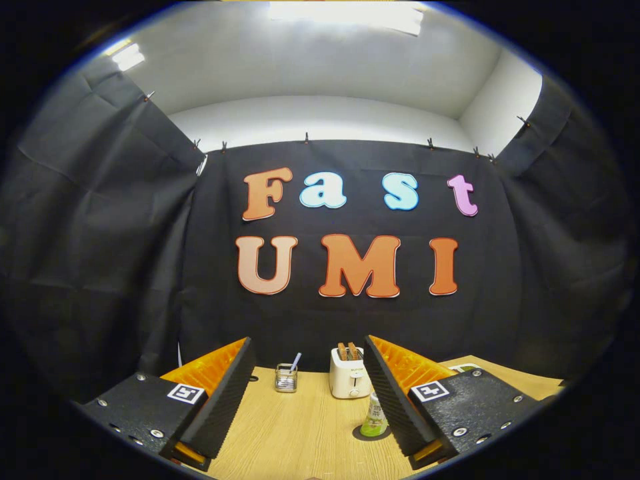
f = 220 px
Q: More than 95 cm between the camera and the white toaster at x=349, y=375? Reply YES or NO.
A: NO
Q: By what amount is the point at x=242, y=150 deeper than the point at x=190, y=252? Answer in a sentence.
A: The range offset of the point at x=242, y=150 beyond the point at x=190, y=252 is 29.3 cm.
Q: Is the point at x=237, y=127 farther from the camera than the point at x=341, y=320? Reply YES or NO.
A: YES
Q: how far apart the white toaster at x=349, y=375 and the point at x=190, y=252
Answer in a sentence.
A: The vector from the white toaster at x=349, y=375 to the point at x=190, y=252 has a length of 88.1 cm.
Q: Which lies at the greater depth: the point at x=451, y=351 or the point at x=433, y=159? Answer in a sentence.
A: Depth comparison of the point at x=451, y=351 and the point at x=433, y=159: the farther is the point at x=433, y=159.
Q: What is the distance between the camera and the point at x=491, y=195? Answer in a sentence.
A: The depth of the point at x=491, y=195 is 97.2 cm.
